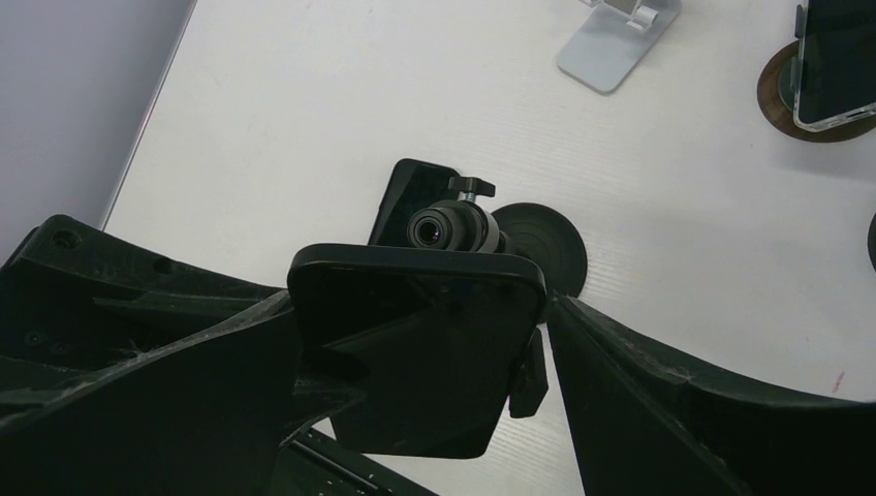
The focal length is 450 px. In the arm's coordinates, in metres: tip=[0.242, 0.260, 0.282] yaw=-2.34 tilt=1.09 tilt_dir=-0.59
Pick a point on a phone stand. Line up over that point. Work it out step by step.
Phone stand: at (636, 25)
Where the gripper would land: (427, 300)
Error right in the image: about 0.103 m
Error up in the image: about 0.239 m
Image right, in the arm's axes = (cos(yaw), sin(yaw)) = (cos(-2.34), sin(-2.34)) = (-0.696, -0.718)
Image up, in the arm's axes = (-sin(yaw), cos(yaw)) = (0.718, -0.696)
Move = error right * image right + error up * image up = 0.103 * (-0.696, -0.718) + 0.239 * (0.718, -0.696) = (0.100, -0.240) m
Goal = tip + move = (0.242, 0.260) + (0.100, -0.240) = (0.342, 0.020) m
Distance to move = sqrt(0.100^2 + (-0.240)^2) = 0.260 m
Already lined up (within 0.02 m)? 0.260 >= 0.02, so no
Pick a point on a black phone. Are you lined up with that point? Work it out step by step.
Black phone: at (417, 185)
Where the gripper would land: (427, 300)
Error right in the image: about -0.105 m
Error up in the image: about 0.135 m
Image right, in the arm's axes = (cos(yaw), sin(yaw)) = (cos(-2.34), sin(-2.34)) = (-0.696, -0.718)
Image up, in the arm's axes = (-sin(yaw), cos(yaw)) = (0.718, -0.696)
Move = error right * image right + error up * image up = -0.105 * (-0.696, -0.718) + 0.135 * (0.718, -0.696) = (0.170, -0.019) m
Goal = tip + move = (0.242, 0.260) + (0.170, -0.019) = (0.412, 0.241) m
Distance to move = sqrt(0.170^2 + (-0.019)^2) = 0.171 m
Lined up (within 0.02 m)? 0.171 >= 0.02, so no
